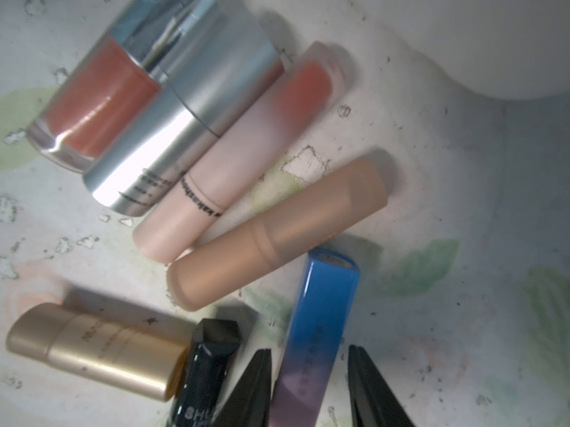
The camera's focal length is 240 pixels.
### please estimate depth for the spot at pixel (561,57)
3.3 in

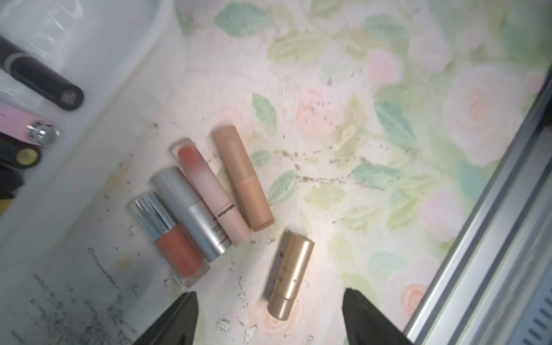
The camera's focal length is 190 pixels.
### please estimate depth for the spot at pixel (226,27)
6.6 in

